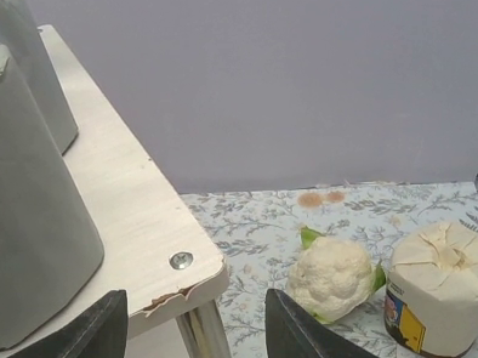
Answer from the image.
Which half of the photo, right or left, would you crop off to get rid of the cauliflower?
right
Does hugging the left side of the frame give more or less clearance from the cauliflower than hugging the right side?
more
